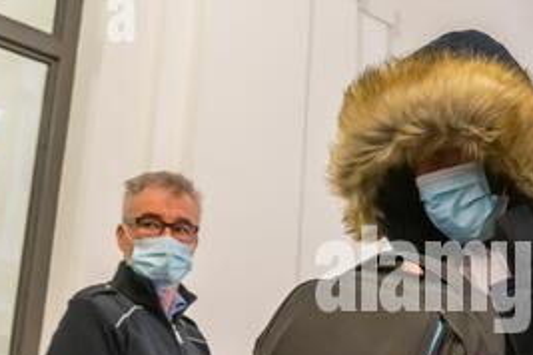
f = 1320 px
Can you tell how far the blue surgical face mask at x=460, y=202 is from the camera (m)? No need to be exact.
2.1 metres
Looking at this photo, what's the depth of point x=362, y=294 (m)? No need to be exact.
1.9 metres
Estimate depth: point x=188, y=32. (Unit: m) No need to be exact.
3.8 metres
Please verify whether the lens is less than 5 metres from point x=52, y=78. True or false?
true
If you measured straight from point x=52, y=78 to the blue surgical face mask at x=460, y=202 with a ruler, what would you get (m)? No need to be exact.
2.0 metres
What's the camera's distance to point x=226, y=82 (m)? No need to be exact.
3.8 metres
